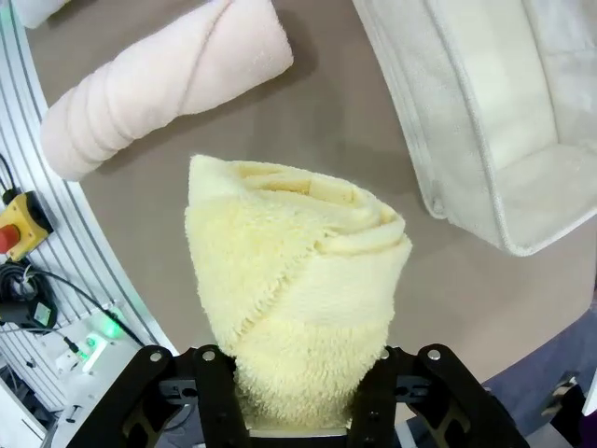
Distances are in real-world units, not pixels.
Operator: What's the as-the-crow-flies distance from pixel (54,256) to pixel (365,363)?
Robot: My estimate is 0.554 metres.
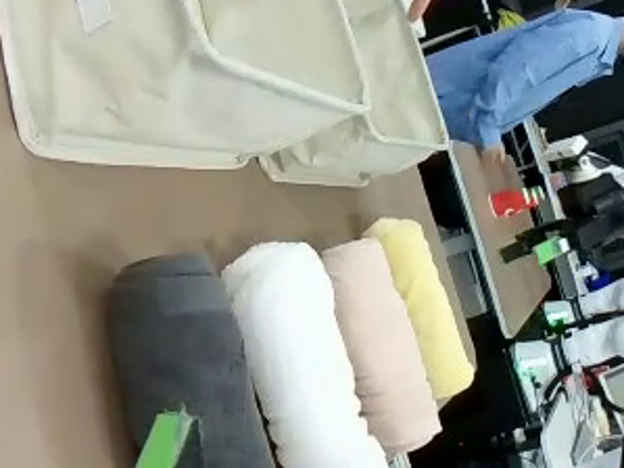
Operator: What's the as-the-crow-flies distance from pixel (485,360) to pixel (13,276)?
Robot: My estimate is 1.763 metres.
